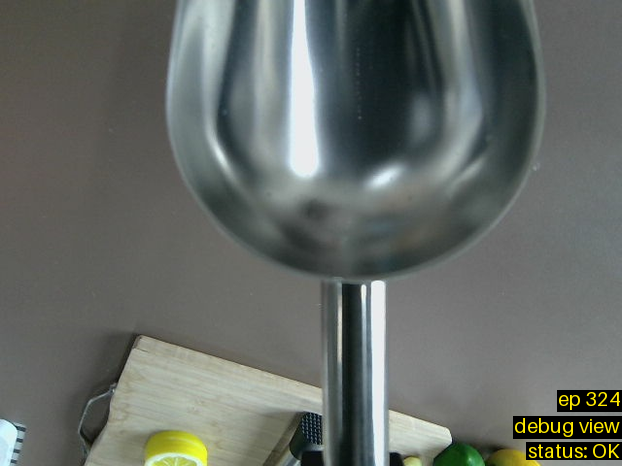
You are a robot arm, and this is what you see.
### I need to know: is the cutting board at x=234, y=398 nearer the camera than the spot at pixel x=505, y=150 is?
No.

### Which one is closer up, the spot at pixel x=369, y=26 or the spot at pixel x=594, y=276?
The spot at pixel x=369, y=26.

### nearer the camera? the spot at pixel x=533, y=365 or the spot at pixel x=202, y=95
The spot at pixel x=202, y=95.

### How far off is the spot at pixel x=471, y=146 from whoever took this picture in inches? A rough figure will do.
Approximately 5 inches.

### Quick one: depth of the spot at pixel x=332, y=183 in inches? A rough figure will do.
Approximately 5 inches.

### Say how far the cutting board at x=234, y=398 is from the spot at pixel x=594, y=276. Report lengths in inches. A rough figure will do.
Approximately 13 inches.

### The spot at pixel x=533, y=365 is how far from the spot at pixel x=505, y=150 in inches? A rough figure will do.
Approximately 14 inches.

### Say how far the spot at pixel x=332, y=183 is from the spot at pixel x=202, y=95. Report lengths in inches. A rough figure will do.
Approximately 2 inches.

